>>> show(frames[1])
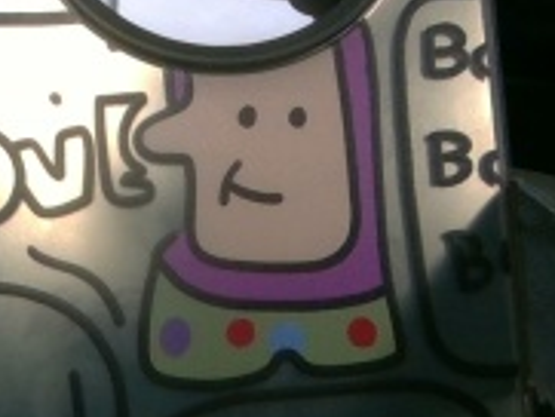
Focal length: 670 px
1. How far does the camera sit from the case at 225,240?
82 mm
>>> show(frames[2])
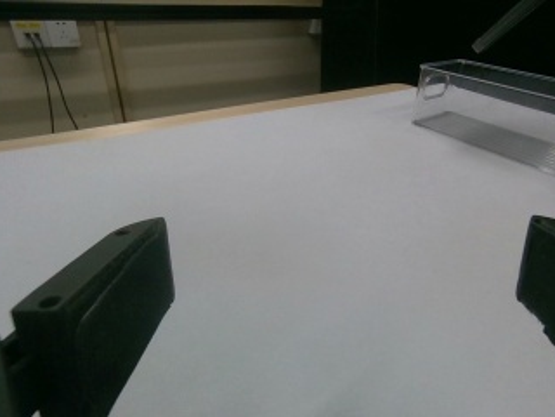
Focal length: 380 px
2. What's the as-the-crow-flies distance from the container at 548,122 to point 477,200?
124 mm
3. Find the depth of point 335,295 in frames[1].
83 mm
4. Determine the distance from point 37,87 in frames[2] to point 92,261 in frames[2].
1480 mm
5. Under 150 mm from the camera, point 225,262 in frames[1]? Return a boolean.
true
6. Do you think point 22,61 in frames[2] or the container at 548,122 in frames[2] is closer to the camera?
the container at 548,122 in frames[2]
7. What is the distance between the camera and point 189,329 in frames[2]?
199 mm
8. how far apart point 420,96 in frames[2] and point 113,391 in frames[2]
472 mm
